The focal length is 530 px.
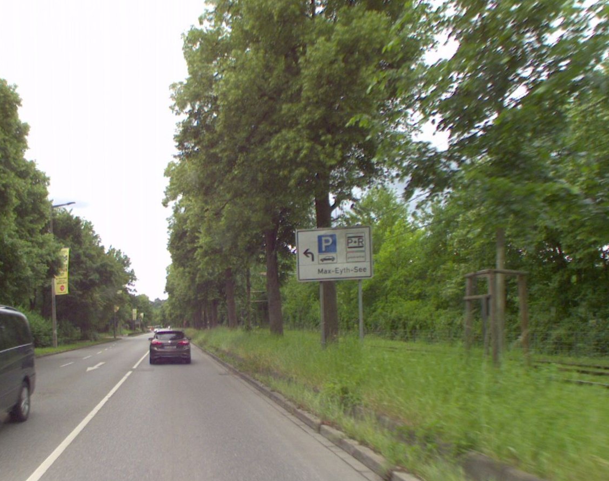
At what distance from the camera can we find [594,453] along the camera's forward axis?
12.3ft

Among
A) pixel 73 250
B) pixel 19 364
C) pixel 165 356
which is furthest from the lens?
pixel 73 250

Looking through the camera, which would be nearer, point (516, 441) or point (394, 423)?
point (516, 441)

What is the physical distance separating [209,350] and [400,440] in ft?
83.4

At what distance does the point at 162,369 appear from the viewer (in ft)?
60.2

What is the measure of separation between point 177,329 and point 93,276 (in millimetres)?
25388

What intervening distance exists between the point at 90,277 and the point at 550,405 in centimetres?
4249

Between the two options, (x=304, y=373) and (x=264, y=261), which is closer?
(x=304, y=373)

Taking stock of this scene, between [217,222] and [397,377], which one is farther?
[217,222]

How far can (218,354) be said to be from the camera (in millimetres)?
24226

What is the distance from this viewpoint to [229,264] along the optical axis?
3450 centimetres

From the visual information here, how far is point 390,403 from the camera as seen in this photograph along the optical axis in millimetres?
6708

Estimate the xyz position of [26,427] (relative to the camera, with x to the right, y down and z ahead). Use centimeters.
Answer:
(-418, 275, 698)

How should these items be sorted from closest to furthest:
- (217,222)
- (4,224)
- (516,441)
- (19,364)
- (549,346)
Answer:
(516,441)
(19,364)
(4,224)
(217,222)
(549,346)

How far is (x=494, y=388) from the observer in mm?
6703

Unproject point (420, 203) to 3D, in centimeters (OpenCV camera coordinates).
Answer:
(171, -54, 946)

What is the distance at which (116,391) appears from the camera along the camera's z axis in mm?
11470

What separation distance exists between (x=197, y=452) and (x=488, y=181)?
467cm

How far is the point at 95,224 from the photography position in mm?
67679

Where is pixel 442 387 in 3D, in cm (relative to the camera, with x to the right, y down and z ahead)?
(153, 171, 657)

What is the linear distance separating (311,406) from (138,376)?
8954mm

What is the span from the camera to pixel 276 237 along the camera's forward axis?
24291mm

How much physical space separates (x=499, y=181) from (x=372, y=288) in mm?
48928
